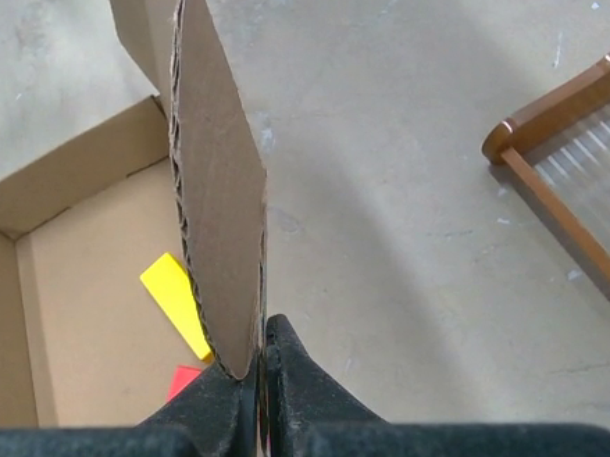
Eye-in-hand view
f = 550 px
1. How far back from the lens is the spot at pixel (13, 63)?
1) 0.569 meters
2) 0.390 meters
1
2. How far back from the lens is the spot at pixel (559, 11)?
1) 0.676 meters
2) 1.063 meters
3) 0.429 meters
4) 1.674 meters
3
3. How far back from the lens is the spot at pixel (355, 32)?
1) 0.469 meters
2) 0.716 meters
3) 1.091 meters
4) 0.308 meters
1
4. How far back from the lens is the spot at pixel (388, 396)?
1) 0.629 meters
2) 0.342 meters
3) 1.155 meters
4) 2.121 meters
2
5. How far back from the lens is the spot at pixel (195, 357)?
1) 0.377 meters
2) 0.180 meters
1
6. How far back from the lens is the spot at pixel (434, 346)?
1) 0.349 meters
2) 0.670 meters
1
